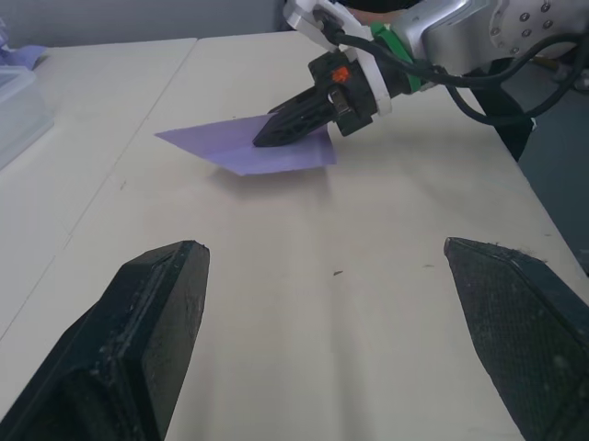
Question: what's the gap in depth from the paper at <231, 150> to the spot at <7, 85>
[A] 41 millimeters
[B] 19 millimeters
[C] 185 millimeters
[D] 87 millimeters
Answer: D

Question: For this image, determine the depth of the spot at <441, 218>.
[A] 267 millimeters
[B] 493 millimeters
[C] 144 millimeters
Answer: A

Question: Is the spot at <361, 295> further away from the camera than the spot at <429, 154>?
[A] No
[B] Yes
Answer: A

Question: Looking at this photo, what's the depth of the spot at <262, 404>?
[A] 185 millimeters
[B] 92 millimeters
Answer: A

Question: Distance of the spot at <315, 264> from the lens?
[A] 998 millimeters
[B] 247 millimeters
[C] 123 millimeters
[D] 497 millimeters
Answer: B

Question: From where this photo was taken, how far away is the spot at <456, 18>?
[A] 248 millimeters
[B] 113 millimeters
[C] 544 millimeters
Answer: A

